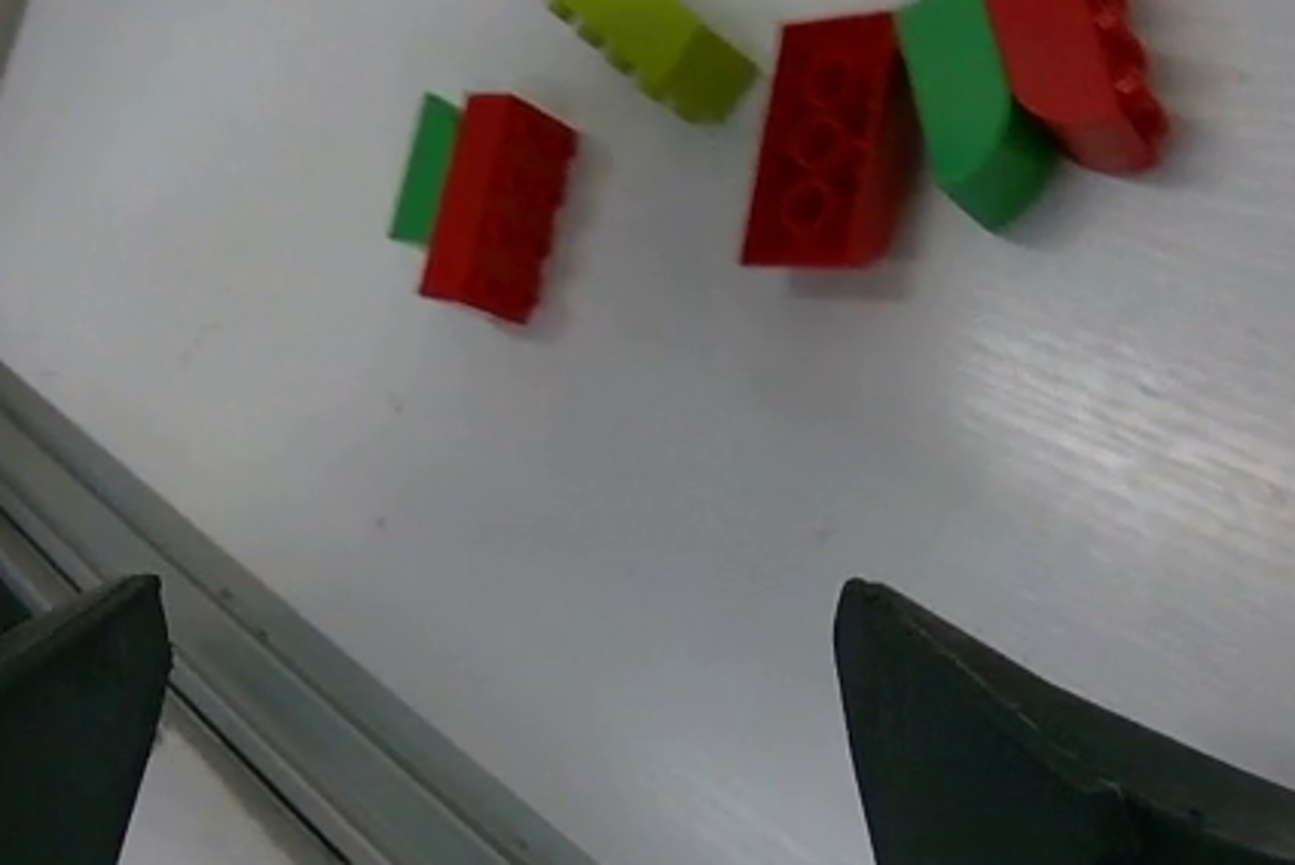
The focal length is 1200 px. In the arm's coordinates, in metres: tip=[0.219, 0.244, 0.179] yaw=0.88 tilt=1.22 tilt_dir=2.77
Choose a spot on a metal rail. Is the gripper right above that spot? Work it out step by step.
Metal rail: at (456, 832)
Spot straight below the gripper: (990, 669)
Error right in the picture ≈ -0.170 m
Error up in the picture ≈ -0.044 m
Picture right, in the arm's axes = (cos(yaw), sin(yaw)) = (cos(0.88), sin(0.88)) = (0.637, 0.771)
Picture up, in the arm's axes = (-sin(yaw), cos(yaw)) = (-0.771, 0.637)
Move = error right * picture right + error up * picture up = -0.170 * (0.637, 0.771) + (-0.044) * (-0.771, 0.637) = (-0.074, -0.159) m
Target = tip + move = (0.219, 0.244) + (-0.074, -0.159) = (0.145, 0.085) m
Length of the move = sqrt((-0.074)^2 + (-0.159)^2) = 0.175 m
Lined up (within 0.02 m)? 0.175 >= 0.02, so no
